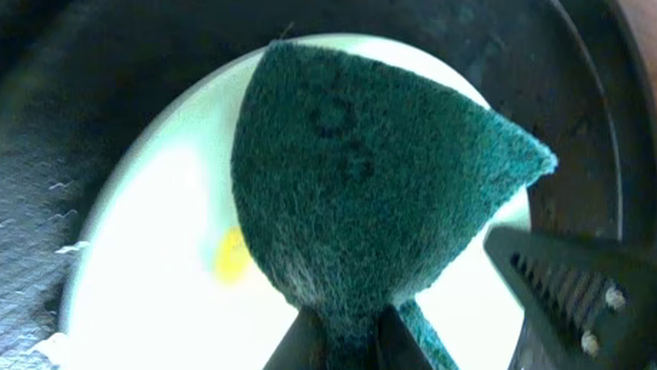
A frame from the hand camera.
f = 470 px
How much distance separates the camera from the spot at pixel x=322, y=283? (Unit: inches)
I'd say 3.3 in.

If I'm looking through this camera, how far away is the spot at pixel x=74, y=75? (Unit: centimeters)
I'd estimate 14.0 cm.

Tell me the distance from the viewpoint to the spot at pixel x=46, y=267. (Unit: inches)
Looks like 5.7 in.

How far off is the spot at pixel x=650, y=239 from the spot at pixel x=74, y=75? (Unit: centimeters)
My estimate is 32.7 cm.

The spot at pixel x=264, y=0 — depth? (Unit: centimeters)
The spot at pixel x=264, y=0 sits about 16.3 cm away.

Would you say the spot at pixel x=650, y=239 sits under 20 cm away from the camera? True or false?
false

